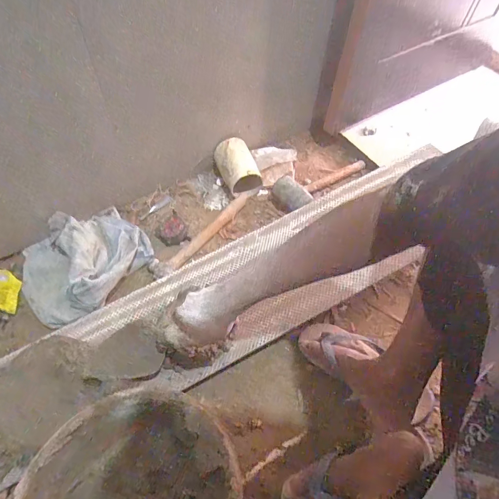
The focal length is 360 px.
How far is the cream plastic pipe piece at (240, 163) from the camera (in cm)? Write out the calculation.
Edges: (224, 140), (249, 191)
Real size ≈ 15.1 cm
Size in the image = √((249 − 224)² + (191 − 140)²) = 57 px
Depth = focal length × real size / size in the image = 360 × 15.1 / 57 = 95.4 cm
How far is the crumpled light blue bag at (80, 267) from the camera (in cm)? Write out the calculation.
Edges: (36, 317), (136, 225)
Real size ≈ 30.3 cm
Size in the image = √((136 − 36)² + (317 − 225)²) = 136 px
Depth = focal length × real size / size in the image = 360 × 30.3 / 136 = 80.2 cm
